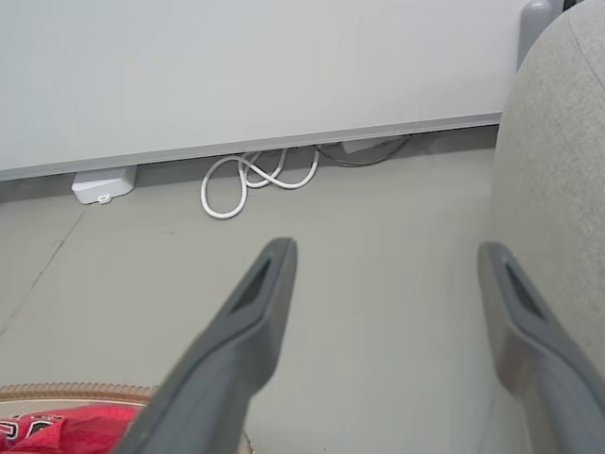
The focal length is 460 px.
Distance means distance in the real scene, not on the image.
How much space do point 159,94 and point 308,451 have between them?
1.712 ft

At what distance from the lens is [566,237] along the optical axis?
214mm

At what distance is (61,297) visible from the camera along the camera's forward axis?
703mm

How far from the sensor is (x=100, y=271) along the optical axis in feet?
2.377

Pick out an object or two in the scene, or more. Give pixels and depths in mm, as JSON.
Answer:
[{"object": "wall", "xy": [167, 19], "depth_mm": 620}]

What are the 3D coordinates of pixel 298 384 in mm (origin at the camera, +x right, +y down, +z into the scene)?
(-4, 173, 511)

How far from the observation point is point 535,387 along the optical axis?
0.064 m

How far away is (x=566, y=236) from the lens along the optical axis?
0.703ft

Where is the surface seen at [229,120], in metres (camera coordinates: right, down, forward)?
(-0.106, -0.159, 0.718)

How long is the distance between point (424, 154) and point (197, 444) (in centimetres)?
72.9

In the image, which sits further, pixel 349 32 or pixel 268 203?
pixel 268 203

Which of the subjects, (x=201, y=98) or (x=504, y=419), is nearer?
(x=504, y=419)

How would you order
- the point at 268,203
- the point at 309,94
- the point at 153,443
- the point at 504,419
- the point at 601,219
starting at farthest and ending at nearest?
1. the point at 268,203
2. the point at 309,94
3. the point at 504,419
4. the point at 601,219
5. the point at 153,443

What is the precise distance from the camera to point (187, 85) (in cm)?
68.5

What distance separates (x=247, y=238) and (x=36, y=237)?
14.47 inches

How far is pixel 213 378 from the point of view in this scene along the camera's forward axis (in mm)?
76

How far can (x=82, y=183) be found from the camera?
2.774 ft

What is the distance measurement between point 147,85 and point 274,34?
202 millimetres
